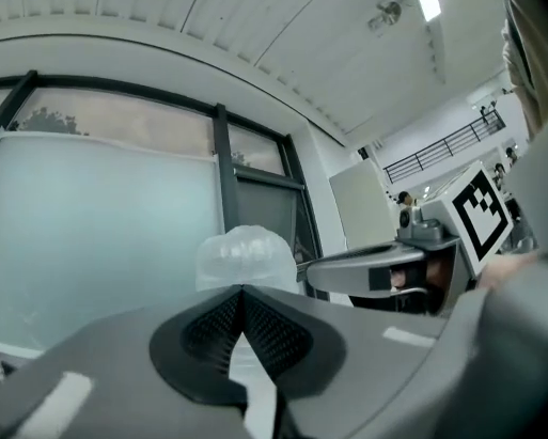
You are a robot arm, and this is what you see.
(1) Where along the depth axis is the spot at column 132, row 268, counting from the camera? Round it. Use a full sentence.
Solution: The distance from the camera to the spot at column 132, row 268 is 0.6 metres.
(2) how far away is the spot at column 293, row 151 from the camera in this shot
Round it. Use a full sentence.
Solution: The distance between the lens and the spot at column 293, row 151 is 1.8 metres.
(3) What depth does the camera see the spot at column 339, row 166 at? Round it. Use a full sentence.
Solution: The range from the camera to the spot at column 339, row 166 is 2.0 metres.
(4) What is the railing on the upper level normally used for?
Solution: It is used to keep people from falling off the edge.
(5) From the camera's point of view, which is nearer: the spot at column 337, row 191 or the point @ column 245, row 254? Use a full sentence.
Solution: Of the spot at column 337, row 191 and the point @ column 245, row 254, nearest the camera position is the point @ column 245, row 254.
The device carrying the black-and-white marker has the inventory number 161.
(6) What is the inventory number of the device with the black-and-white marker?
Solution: Its inventory number is 161.
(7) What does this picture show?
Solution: It shows a close view of a gripper with dark textured fingers, a whitish translucent object just beyond them, and a bright room with large windows behind.
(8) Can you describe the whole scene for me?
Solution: The view looks up into a bright indoor space with a white ceiling and large dark-framed windows, one of which is mostly covered by a pale panel. My gripper's dark textured fingers are in the foreground near a whitish translucent object. On the right there is another grey device with a black-and-white square marker, and an upper level with a railing is behind it.
